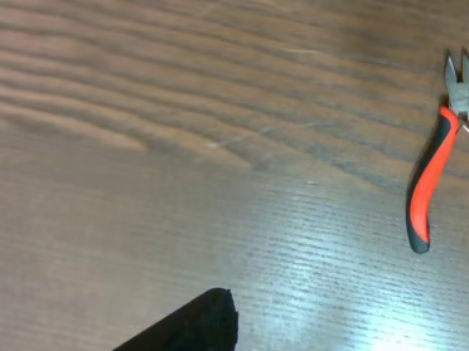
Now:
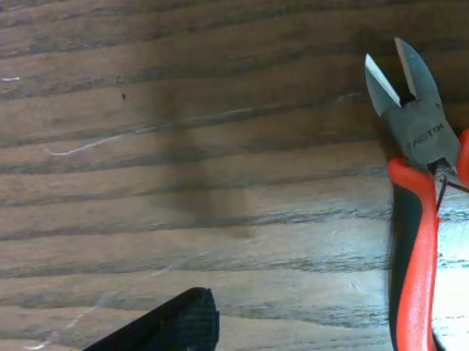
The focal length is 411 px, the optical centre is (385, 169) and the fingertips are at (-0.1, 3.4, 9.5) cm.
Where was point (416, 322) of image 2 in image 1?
[424, 195]
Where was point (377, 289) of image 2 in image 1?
[406, 173]
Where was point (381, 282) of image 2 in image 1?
[410, 169]
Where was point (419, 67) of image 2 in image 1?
out of view
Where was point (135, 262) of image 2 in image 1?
[293, 116]
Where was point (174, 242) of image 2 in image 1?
[318, 112]
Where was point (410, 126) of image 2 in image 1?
[457, 92]
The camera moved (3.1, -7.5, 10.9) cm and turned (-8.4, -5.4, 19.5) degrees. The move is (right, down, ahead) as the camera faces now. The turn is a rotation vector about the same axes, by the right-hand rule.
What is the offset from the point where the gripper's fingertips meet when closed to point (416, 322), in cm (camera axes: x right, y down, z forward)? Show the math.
In image 1: (424, 195)
Lens distortion: small
With the camera's turn undone = (424, 195) rotated by (8.4, 5.4, -19.5) degrees = (459, 114)
Disparity in y = 114 - 322 = -208 px
Pixels from centre = 114 - 169 = -55 px
Depth = (focal length × move down - pixels from centre × move ahead) / disparity = (411 × (-7.5) - (-55) × 10.9) / (-208) = (-3082.5 - (-599.5)) / (-208) = -2483 / (-208) = 11.9 cm
Right of the camera = (x - centre x) × depth / focal length = (416 - 385) × 11.9 / 411 = 0.9 cm
Down from the camera = (y - centre y) × depth / focal length = (322 - 169) × 11.9 / 411 = 4.4 cm
Offset = (right, down, depth) - fingertips = (0.9, 4.4, 11.9) - (-0.1, 3.4, 9.5) = (1.0, 1.0, 2.4) cm
Would the fingertips close on that exact spot? no
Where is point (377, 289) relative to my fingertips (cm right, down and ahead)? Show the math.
In image 1: (406, 173)
Lens distortion: small
With the camera's turn undone = (406, 173) rotated by (8.4, 5.4, -19.5) degrees = (435, 99)
Disparity in y = 99 - 289 = -190 px
Pixels from centre = 99 - 169 = -70 px
Depth = (focal length × move down - pixels from centre × move ahead) / disparity = (411 × (-7.5) - (-70) × 10.9) / (-190) = (-3082.5 - (-763)) / (-190) = -2319.5 / (-190) = 12.2 cm
Right of the camera = (x - centre x) × depth / focal length = (377 - 385) × 12.2 / 411 = -0.2 cm
Down from the camera = (y - centre y) × depth / focal length = (289 - 169) × 12.2 / 411 = 3.6 cm
Offset = (right, down, depth) - fingertips = (-0.2, 3.6, 12.2) - (-0.1, 3.4, 9.5) = (-0.1, 0.2, 2.7) cm
Would the fingertips close on that exact spot? no
